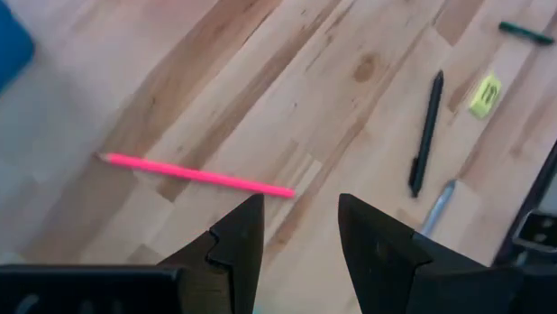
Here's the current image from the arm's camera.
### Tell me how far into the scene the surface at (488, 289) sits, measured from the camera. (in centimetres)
Roughly 4.1 centimetres.

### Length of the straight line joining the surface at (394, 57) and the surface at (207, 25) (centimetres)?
19.8 centimetres

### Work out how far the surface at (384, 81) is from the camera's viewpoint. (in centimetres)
About 31.2 centimetres from the camera.

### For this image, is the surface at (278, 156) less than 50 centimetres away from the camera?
yep

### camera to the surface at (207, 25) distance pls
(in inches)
Its depth is about 10.7 inches.

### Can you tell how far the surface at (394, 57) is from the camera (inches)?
The surface at (394, 57) sits about 12.5 inches away.

